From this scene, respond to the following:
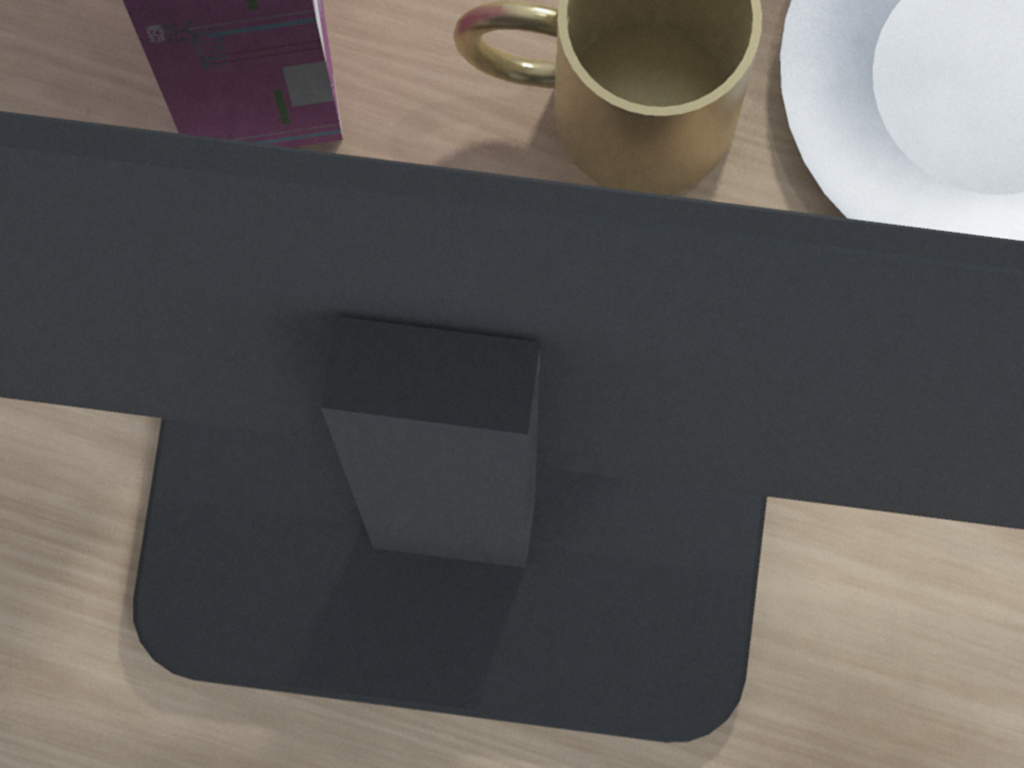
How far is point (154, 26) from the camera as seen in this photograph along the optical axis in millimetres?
894

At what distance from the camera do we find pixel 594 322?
0.722 metres

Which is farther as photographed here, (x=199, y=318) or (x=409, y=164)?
(x=199, y=318)

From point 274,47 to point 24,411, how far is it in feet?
0.604

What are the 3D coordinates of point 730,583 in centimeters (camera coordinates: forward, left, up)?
(100.6, -7.8, -7.1)

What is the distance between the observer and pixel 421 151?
3.438 feet

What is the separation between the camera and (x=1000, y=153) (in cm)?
104.3

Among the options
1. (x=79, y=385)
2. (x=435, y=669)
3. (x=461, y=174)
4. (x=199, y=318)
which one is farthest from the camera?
(x=435, y=669)

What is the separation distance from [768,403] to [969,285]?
166 millimetres

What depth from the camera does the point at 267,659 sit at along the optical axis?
3.286 ft

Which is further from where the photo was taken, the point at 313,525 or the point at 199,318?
the point at 313,525

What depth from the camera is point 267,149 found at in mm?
625

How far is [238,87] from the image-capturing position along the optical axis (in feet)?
3.176

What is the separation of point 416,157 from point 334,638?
18.2cm

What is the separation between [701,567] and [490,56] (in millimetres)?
198

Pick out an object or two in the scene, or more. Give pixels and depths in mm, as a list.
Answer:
- mug [635,70]: 1049 mm

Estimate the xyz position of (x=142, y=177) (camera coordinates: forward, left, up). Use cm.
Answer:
(63.7, 8.3, 4.7)

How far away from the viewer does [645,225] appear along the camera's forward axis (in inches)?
24.47
